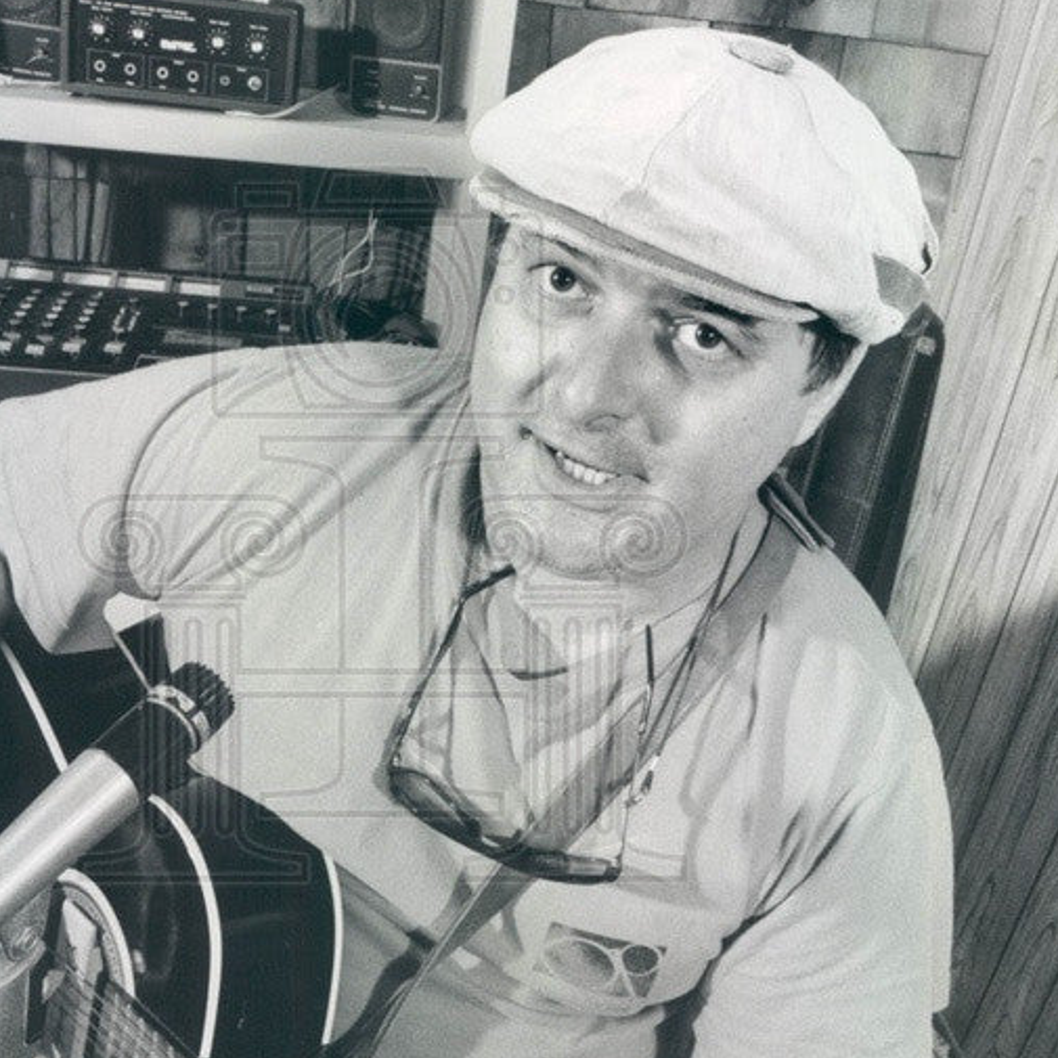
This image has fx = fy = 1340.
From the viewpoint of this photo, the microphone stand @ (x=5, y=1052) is 74.6 centimeters away.
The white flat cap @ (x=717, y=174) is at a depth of 64.7 centimeters.
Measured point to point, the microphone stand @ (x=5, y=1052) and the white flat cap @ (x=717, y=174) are 60.0 centimeters apart.
